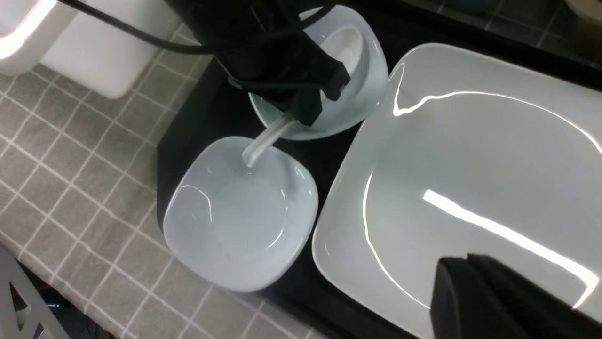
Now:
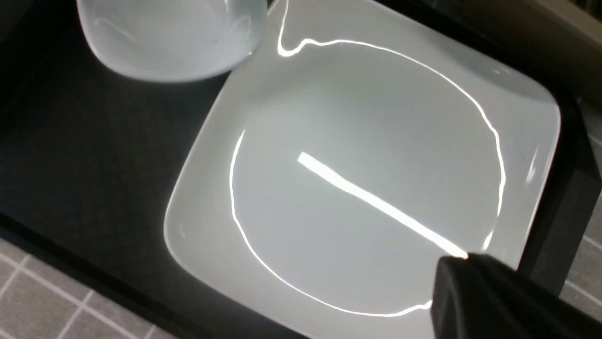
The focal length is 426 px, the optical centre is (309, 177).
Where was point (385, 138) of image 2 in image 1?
[500, 172]
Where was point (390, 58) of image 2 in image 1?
[499, 102]
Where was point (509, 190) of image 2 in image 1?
out of view
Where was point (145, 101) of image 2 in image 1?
[298, 155]
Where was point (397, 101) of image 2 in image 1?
[509, 138]
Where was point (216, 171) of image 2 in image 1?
[353, 206]
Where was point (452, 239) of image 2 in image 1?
[574, 262]
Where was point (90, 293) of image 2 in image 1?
[263, 302]
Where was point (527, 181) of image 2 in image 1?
out of view
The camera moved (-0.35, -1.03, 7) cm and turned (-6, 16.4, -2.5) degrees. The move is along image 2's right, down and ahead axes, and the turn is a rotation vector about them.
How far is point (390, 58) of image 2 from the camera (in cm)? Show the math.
Same point in image 1: (499, 102)
Lens distortion: small
With the camera's turn undone = (499, 102) rotated by (6, -16.4, 2.5) degrees = (372, 68)
Shift in x = 372 − 390 = -18 px
Pixels from centre = 372 − 309 = 63 px
Depth = (focal length × move right − pixels from centre × move ahead) ÷ shift = (426 × (-0.35) − 63 × 7) ÷ (-18) = (-149.1 − 441) ÷ (-18) = -590.1 ÷ (-18) = 32.8 cm
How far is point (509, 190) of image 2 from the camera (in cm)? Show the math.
Same point in image 1: out of view, so can't triangulate
Depth by eye ≈ 31.8 cm
